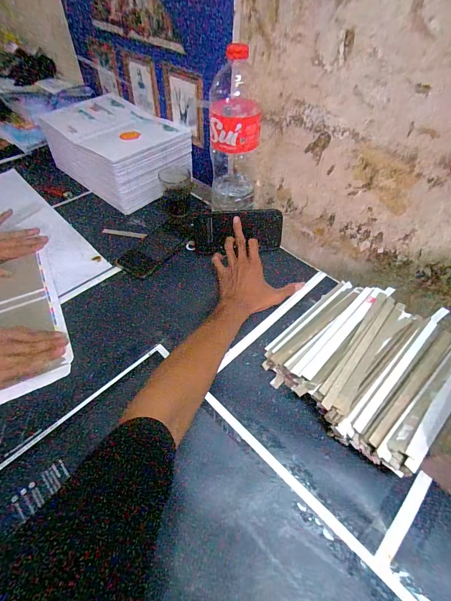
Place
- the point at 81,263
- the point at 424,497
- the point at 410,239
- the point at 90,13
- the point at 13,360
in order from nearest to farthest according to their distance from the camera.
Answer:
the point at 424,497, the point at 13,360, the point at 410,239, the point at 81,263, the point at 90,13

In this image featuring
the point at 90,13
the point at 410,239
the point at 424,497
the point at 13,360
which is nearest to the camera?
the point at 424,497

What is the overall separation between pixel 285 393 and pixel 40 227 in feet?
1.95

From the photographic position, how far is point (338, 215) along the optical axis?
57.4cm

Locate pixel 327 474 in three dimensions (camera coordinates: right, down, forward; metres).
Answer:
(0.124, 0.211, 0.371)

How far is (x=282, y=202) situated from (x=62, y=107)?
0.61m

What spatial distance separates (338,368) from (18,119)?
990 millimetres

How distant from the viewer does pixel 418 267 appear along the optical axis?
52.8cm

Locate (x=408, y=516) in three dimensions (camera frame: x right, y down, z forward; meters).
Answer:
(0.206, 0.243, 0.344)

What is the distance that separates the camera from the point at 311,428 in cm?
40.5

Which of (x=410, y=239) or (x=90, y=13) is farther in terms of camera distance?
(x=90, y=13)

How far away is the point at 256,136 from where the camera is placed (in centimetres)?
49.8

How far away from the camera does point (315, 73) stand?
465 mm

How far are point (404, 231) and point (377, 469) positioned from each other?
14.49 inches

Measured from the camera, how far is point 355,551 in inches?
12.82

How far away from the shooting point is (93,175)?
0.68 metres

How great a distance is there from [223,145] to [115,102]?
47.2cm

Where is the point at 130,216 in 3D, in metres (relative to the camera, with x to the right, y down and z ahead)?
(-0.211, -0.186, 0.683)

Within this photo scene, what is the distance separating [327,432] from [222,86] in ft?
1.68

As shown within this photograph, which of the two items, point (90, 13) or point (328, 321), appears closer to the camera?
point (328, 321)

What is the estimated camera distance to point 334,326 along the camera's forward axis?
1.531 feet

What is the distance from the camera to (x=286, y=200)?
2.091ft

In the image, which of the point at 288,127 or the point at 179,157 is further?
the point at 179,157
